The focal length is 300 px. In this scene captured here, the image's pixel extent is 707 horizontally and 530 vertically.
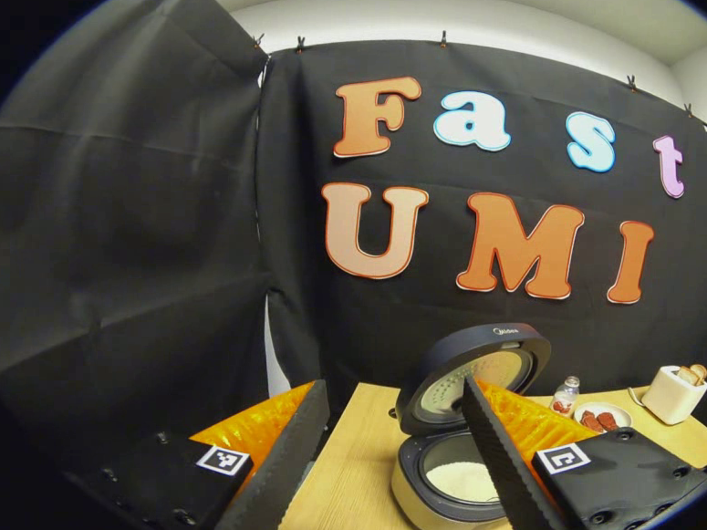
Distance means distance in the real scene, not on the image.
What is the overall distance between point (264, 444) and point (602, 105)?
1.237 metres

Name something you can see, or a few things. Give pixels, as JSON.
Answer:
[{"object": "rice cooker", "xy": [448, 485]}]

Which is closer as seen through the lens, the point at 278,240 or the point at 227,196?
the point at 227,196

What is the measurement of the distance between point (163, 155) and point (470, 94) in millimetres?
896

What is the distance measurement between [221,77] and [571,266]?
127.3 centimetres

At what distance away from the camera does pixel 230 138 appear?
30.87 inches

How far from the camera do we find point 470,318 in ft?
2.631

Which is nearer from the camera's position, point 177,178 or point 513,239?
point 177,178

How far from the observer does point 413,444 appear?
385mm

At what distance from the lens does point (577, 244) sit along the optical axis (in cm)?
68.0

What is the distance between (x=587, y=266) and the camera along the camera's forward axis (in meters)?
0.676

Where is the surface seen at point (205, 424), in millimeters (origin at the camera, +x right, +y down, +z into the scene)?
(-431, 503, 626)

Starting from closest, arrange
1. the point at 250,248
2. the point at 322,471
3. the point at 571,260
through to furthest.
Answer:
the point at 322,471 → the point at 571,260 → the point at 250,248

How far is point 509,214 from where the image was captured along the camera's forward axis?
0.726 metres

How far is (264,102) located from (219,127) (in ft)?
0.962

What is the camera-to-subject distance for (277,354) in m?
1.038

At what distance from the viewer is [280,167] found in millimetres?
934

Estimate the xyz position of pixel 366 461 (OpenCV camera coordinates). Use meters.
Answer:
(0.011, 0.485, 0.501)
